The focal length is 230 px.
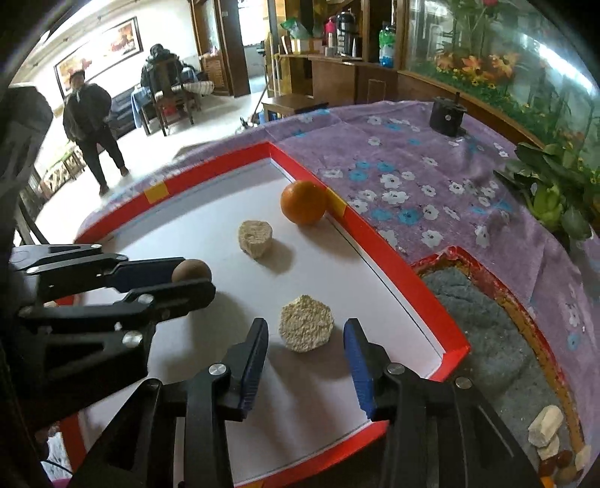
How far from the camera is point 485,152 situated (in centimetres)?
27.8

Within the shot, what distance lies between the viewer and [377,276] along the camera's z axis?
0.152 m

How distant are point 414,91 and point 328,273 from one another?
1371 mm

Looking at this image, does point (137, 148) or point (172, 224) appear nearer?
point (172, 224)

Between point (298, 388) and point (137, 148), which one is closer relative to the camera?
point (298, 388)

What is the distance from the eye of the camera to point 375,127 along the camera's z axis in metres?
0.298

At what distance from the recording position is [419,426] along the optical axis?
0.048 meters

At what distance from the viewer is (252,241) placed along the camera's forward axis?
0.154 m

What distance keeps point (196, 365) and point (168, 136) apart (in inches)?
120.37

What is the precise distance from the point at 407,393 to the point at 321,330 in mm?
60

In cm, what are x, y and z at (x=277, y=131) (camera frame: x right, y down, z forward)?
(-3.5, -18.9, 28.5)

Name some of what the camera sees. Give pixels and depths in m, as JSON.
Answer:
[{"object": "pale cake", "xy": [306, 329], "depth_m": 0.117}]

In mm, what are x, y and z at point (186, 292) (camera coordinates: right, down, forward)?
(-62, 14, 112)

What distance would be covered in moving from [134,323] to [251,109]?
3.043m

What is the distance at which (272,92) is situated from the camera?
1.685 meters

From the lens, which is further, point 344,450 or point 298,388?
point 298,388

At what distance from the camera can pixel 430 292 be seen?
11.3 centimetres

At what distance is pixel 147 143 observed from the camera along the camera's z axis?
2.155 metres
